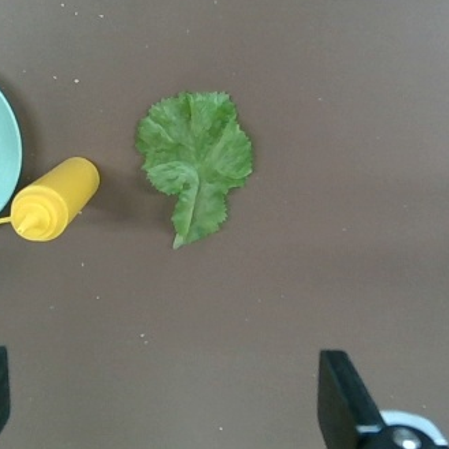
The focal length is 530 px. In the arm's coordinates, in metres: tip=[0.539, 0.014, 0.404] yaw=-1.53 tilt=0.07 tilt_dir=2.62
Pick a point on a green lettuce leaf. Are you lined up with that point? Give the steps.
Green lettuce leaf: pixel (193, 143)
Where the gripper would land: (203, 162)
Gap right in the image ~ -0.010 m
Gap up in the image ~ 0.019 m
Image right, in the arm's axes = (cos(yaw), sin(yaw)) = (cos(-1.53), sin(-1.53)) = (0.041, -0.999)
Image up, in the arm's axes = (-sin(yaw), cos(yaw)) = (0.999, 0.041)
Move = gap right * image right + gap up * image up = -0.010 * (0.041, -0.999) + 0.019 * (0.999, 0.041) = (0.019, 0.011) m
New position = tip + move = (0.539, 0.014) + (0.019, 0.011) = (0.558, 0.025) m
Length of the move = sqrt(0.019**2 + 0.011**2) = 0.022 m
Lined up (within 0.02 m)? 0.022 >= 0.02, so no
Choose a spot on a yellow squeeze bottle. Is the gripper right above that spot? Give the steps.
Yellow squeeze bottle: pixel (44, 208)
Where the gripper would land: (203, 162)
Gap right in the image ~ -0.123 m
Gap up in the image ~ -0.013 m
Image right, in the arm's axes = (cos(yaw), sin(yaw)) = (cos(-1.53), sin(-1.53)) = (0.041, -0.999)
Image up, in the arm's axes = (-sin(yaw), cos(yaw)) = (0.999, 0.041)
Move = gap right * image right + gap up * image up = -0.123 * (0.041, -0.999) + (-0.013) * (0.999, 0.041) = (-0.018, 0.122) m
New position = tip + move = (0.539, 0.014) + (-0.018, 0.122) = (0.521, 0.136) m
Length of the move = sqrt((-0.018)**2 + 0.122**2) = 0.123 m
Lined up (within 0.02 m)? 0.123 >= 0.02, so no
